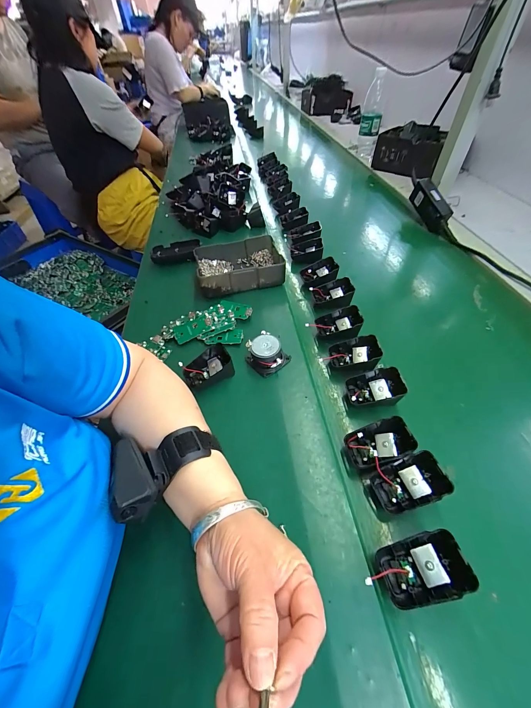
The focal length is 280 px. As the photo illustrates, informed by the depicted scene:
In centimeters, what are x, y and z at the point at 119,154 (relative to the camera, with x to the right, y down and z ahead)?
(-55.3, -76.0, 105.1)

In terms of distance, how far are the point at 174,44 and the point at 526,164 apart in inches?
92.22

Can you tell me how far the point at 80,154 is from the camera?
3.661 feet

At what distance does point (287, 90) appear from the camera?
1916mm

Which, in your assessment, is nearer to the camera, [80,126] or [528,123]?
[528,123]

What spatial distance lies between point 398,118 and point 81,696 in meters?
1.549

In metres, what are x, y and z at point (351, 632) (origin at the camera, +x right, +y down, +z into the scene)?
(0.071, 0.231, 0.231)

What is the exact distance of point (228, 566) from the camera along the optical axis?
0.178 meters

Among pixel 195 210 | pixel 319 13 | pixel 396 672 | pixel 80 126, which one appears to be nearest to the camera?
pixel 396 672

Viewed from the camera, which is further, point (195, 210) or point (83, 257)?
point (83, 257)

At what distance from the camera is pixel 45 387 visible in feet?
0.682

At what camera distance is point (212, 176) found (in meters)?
0.750

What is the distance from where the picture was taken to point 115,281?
1.014 m

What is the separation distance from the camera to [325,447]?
0.329 metres

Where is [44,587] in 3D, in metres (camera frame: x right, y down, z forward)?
(-0.149, 0.157, 0.187)

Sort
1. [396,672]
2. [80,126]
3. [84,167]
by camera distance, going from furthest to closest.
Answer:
[84,167], [80,126], [396,672]

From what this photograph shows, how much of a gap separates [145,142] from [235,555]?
1.513 metres

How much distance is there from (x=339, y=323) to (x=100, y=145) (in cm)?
120.3

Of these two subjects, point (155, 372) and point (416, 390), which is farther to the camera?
point (416, 390)

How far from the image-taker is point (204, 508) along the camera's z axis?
0.730 ft

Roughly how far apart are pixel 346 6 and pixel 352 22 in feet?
0.575

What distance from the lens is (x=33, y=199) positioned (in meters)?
1.551

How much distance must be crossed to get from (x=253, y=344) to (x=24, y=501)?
281mm
